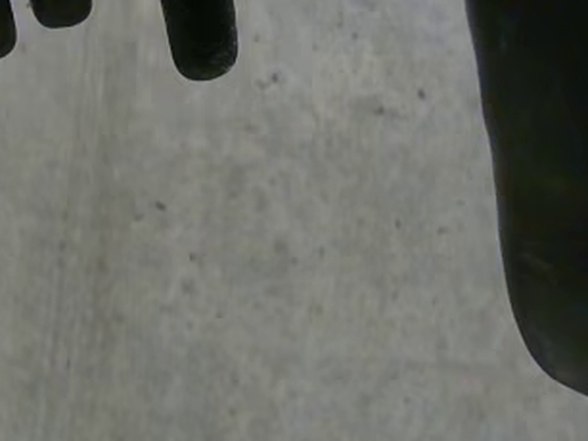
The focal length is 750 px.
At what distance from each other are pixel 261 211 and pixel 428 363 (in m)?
0.243

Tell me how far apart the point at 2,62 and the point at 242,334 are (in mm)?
331

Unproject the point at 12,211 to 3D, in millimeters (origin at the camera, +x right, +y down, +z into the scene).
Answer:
(-242, -8, 622)

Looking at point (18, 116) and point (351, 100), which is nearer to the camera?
point (18, 116)

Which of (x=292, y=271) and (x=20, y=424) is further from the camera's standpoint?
(x=292, y=271)

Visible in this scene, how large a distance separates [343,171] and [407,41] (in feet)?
0.583

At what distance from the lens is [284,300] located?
738 millimetres

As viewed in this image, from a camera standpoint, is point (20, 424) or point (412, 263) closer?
point (20, 424)

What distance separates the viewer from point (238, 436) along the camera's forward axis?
69.5cm

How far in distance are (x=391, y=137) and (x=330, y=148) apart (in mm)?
80

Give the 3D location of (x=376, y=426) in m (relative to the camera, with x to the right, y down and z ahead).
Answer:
(0.081, 0.207, 0.768)

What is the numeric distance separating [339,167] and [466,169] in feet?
0.543

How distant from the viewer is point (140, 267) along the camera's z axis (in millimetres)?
672

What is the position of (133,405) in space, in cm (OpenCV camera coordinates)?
(-14.2, 16.4, 65.0)

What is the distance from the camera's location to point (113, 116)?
2.233ft

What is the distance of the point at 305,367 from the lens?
73.9cm

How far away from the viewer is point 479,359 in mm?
844

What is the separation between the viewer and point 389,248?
808 millimetres

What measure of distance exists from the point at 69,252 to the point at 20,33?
201 mm

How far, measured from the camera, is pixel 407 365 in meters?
0.797

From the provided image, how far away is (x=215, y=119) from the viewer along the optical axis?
2.398 feet
